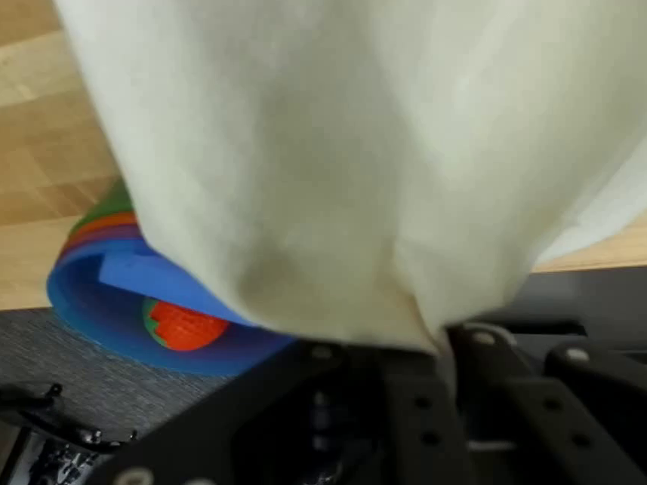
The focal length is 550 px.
Measured from the camera, the closer of pixel (24, 338) and pixel (69, 382) is pixel (24, 338).
The distance from pixel (54, 16) to pixel (12, 483) is 4.60 m.
Of pixel (16, 363) and pixel (54, 16), the lower depth value goes to pixel (54, 16).
Pixel (69, 382) lies at a distance from pixel (16, 363) of about 0.35 m.
